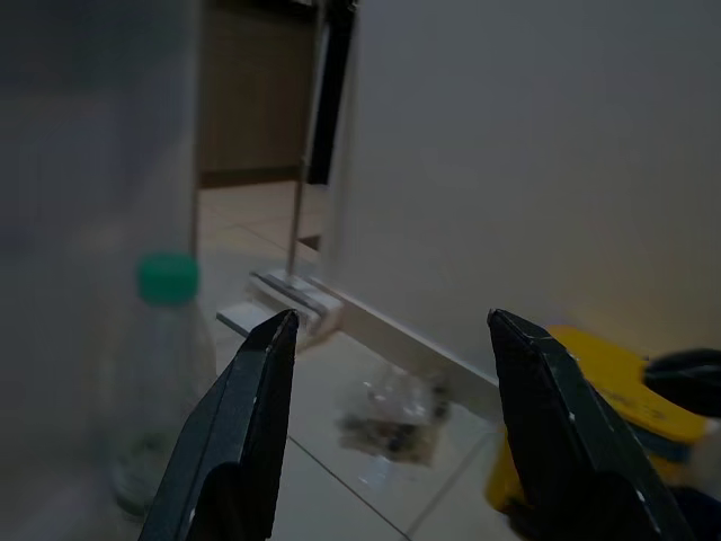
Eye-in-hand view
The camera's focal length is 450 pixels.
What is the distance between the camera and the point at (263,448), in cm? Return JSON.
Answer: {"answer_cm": 7.5}
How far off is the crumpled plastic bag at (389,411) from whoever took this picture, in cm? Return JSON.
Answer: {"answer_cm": 79.7}
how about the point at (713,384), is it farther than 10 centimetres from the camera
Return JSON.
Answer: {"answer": true}
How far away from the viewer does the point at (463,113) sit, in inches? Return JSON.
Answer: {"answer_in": 33.1}
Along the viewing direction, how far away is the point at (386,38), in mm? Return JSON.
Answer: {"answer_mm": 893}
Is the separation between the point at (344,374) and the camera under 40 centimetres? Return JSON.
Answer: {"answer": false}
